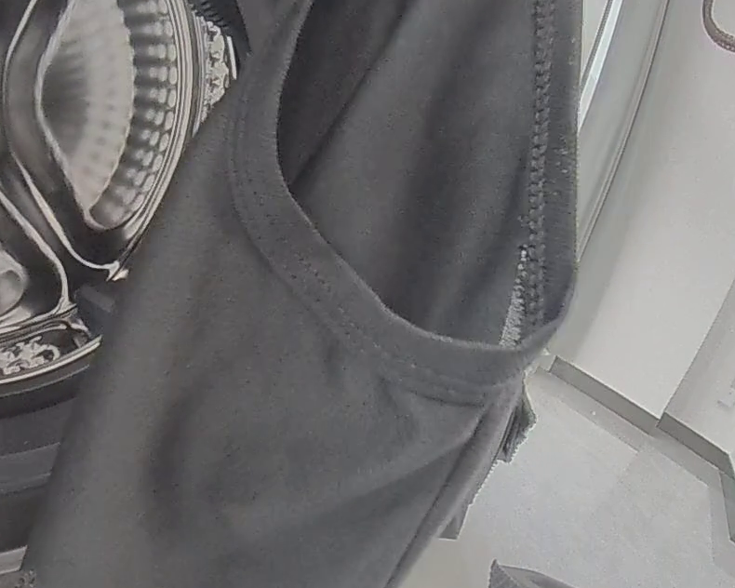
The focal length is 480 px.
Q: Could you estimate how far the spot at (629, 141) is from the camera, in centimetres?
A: 209.5 centimetres
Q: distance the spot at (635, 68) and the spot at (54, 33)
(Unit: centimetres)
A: 223.3 centimetres
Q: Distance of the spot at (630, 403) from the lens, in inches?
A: 87.4 inches
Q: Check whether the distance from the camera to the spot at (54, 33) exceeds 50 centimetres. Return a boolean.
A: false
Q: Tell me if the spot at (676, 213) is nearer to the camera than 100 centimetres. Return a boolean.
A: false
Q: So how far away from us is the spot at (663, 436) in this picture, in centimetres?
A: 227.6 centimetres
